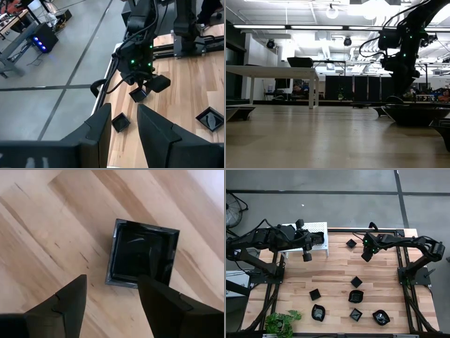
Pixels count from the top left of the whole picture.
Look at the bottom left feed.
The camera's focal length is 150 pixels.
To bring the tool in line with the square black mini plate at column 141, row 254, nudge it right.
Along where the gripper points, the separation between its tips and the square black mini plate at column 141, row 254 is 5 centimetres.
